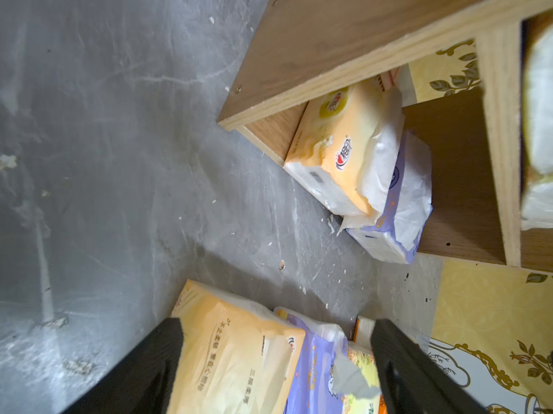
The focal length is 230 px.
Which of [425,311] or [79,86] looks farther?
[425,311]

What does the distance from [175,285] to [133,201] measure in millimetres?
64

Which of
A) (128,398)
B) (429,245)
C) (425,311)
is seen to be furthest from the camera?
(425,311)

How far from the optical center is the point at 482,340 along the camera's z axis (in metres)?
0.66

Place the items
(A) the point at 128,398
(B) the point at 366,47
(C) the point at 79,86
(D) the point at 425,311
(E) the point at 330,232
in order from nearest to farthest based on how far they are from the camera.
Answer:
(A) the point at 128,398
(B) the point at 366,47
(C) the point at 79,86
(E) the point at 330,232
(D) the point at 425,311

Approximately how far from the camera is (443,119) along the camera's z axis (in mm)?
382

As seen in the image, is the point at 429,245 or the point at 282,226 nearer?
the point at 282,226

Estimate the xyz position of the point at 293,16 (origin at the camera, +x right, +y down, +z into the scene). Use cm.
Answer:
(1.2, -13.2, 16.8)

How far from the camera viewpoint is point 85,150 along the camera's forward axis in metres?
0.13

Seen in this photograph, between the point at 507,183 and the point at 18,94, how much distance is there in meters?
0.28

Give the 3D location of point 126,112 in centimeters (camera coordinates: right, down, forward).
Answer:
(-9.6, -5.7, 14.5)

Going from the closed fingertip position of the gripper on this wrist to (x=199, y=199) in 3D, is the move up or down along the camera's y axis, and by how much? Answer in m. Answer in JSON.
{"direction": "up", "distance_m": 0.053}

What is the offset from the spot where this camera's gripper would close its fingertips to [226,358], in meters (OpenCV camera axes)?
(-0.030, 0.040, 0.049)

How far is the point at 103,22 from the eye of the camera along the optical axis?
0.444 feet

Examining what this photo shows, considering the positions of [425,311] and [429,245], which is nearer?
[429,245]

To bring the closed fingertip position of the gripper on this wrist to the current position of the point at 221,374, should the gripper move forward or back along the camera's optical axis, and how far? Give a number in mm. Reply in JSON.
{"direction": "forward", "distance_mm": 47}

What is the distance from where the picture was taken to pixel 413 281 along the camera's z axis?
1.814 feet

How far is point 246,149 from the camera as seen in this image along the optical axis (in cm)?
21.1

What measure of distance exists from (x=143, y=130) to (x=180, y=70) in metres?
0.05

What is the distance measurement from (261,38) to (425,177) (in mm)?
226

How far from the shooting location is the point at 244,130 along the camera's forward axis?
0.19 meters

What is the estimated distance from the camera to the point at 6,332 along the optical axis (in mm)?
113

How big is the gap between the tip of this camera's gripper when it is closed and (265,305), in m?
0.14

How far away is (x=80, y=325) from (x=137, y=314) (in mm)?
30

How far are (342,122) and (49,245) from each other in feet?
0.68

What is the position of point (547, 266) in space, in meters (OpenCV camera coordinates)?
(0.290, 0.059, 0.254)

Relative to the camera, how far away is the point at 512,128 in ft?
0.36
